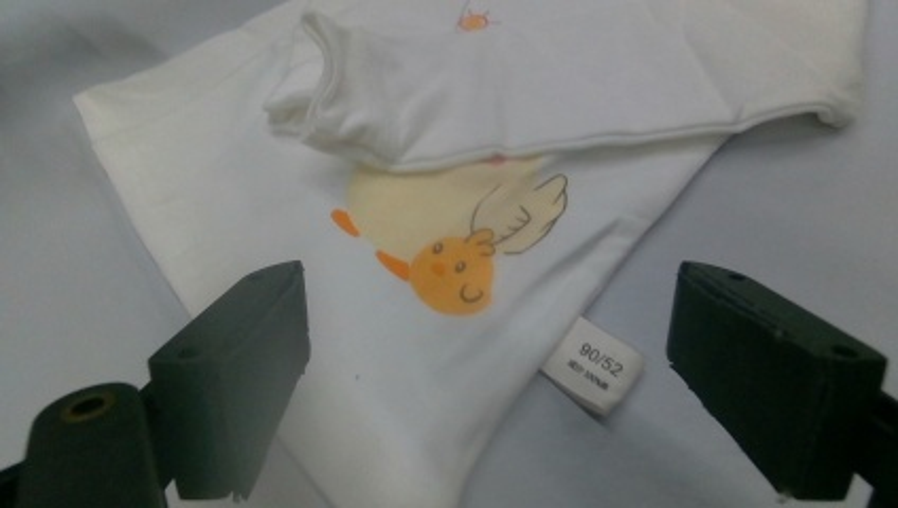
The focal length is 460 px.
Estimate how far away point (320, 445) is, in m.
0.135
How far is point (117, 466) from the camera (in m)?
0.050
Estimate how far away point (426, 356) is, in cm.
14.6
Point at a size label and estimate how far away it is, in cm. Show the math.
Position in the image: (591, 373)
Edges: (560, 343), (627, 391)
Size in pixels = √((627 - 560)² + (391 - 343)²) = 82 px
Actual size ≈ 2.3 cm
Distance from the camera = focal length · actual size / size in pixels = 460 · 2.3 / 82 = 12.9 cm
